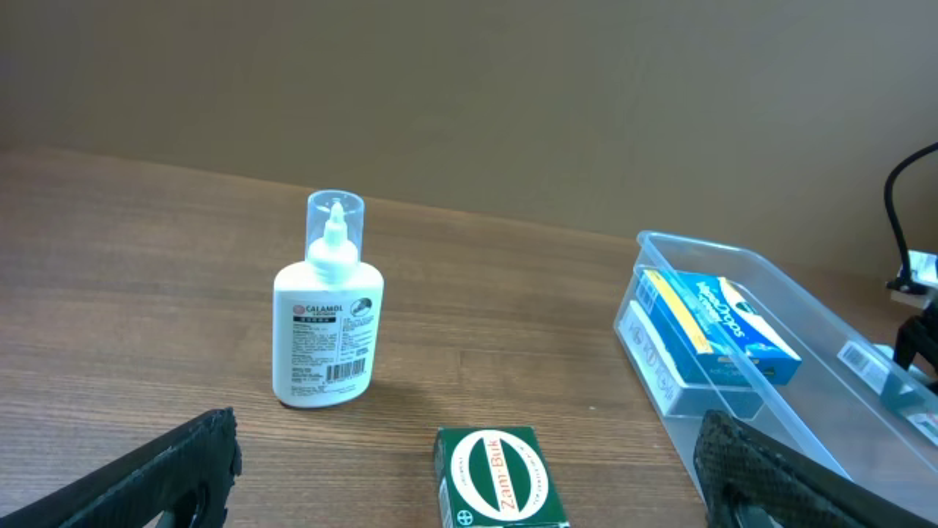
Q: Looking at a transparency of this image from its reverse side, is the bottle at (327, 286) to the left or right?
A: Right.
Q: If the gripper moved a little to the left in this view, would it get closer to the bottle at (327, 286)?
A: Yes.
